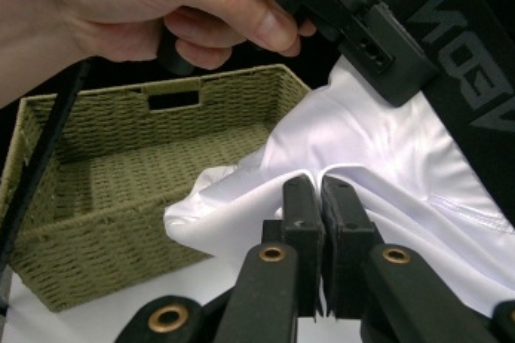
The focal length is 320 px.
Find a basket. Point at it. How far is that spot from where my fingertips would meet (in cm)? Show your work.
Where the fingertips would meet: pixel (308, 196), depth ≈ 11.2 cm
Basket: pixel (135, 149), depth ≈ 53.3 cm
Ahead = object depth - fingertip depth = 53.3 - 11.2 = 42.1 cm
Right of the fingertips ≈ -25.3 cm
Down from the fingertips ≈ -5.4 cm
Straight-line distance = √(ahead² + right² + down²) = √(42.1² + (-25.3)² + (-5.4)²) = 49.4 cm
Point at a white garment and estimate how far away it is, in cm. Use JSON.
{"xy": [379, 144], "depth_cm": 13.6}
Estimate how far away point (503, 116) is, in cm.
12.7
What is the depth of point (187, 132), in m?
0.558
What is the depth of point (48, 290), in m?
0.309
